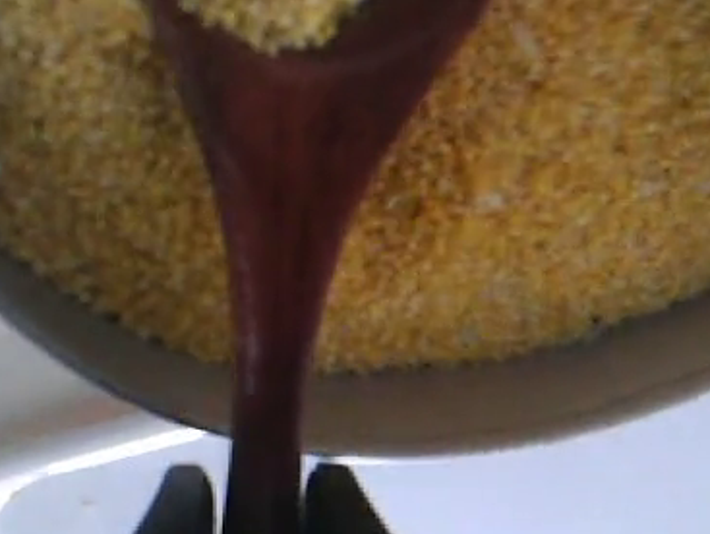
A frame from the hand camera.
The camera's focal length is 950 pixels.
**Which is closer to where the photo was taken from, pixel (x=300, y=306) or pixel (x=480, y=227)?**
Pixel (x=300, y=306)

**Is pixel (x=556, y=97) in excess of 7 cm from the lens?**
Yes

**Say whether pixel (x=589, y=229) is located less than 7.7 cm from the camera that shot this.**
No

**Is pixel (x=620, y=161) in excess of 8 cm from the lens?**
Yes

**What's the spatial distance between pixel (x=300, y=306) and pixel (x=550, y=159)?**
Approx. 4.7 cm

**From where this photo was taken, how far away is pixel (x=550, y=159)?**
Approx. 13.1 cm

